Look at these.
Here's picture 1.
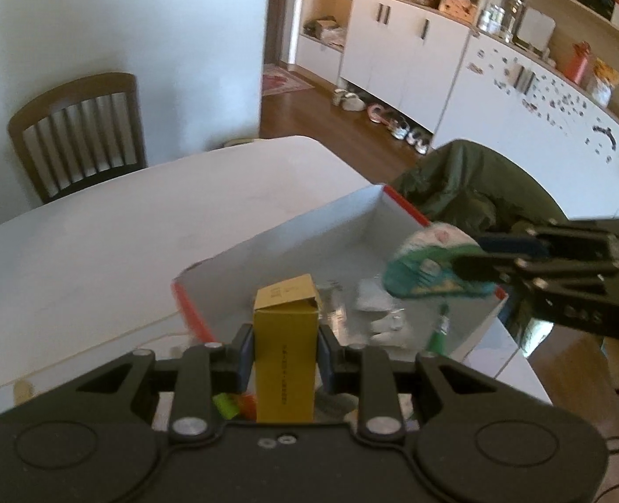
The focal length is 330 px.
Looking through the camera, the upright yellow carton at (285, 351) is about 131 millimeters away.
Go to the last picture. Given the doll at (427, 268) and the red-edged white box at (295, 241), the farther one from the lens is the red-edged white box.
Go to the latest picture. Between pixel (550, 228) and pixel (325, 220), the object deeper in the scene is pixel (325, 220).
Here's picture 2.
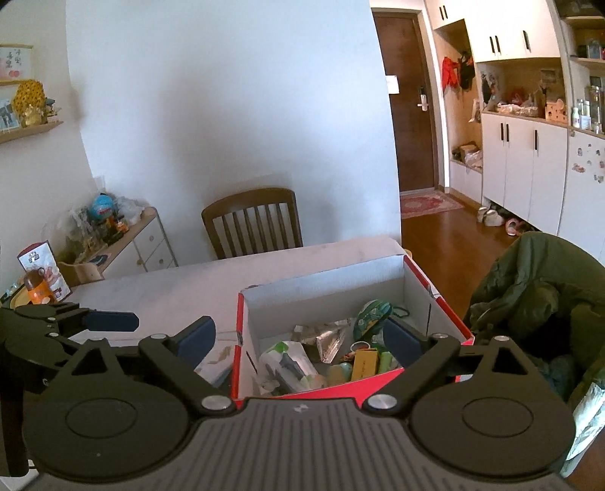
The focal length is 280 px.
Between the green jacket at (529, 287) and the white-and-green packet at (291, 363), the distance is 639 millimeters.
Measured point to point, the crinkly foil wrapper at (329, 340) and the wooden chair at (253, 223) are 1026 millimeters apart.
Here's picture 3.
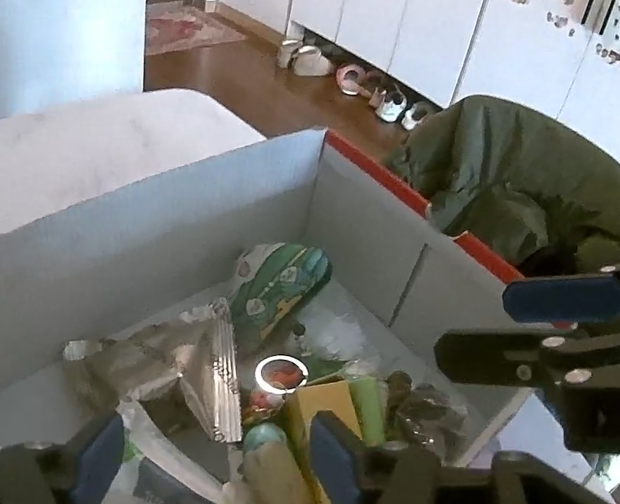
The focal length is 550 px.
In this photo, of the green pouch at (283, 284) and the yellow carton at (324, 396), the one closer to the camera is the yellow carton.
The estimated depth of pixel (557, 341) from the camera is 155 millimeters.
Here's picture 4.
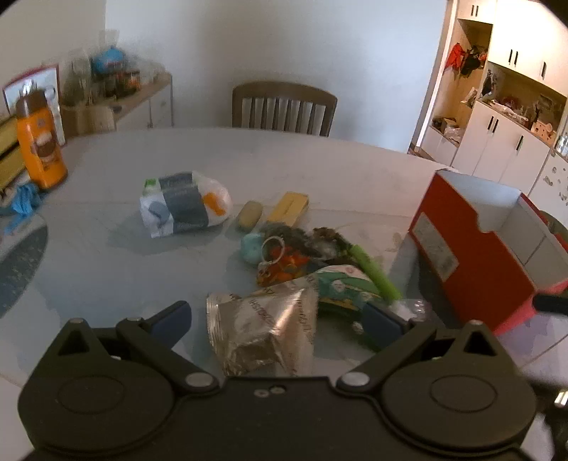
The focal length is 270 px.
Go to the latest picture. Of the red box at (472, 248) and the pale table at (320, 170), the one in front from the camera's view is the red box.
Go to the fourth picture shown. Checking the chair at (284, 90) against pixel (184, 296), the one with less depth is pixel (184, 296).
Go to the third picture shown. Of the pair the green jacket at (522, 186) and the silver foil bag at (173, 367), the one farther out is the green jacket.
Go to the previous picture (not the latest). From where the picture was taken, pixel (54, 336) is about 288 millimeters away.
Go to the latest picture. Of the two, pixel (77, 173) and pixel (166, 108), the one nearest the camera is pixel (77, 173).
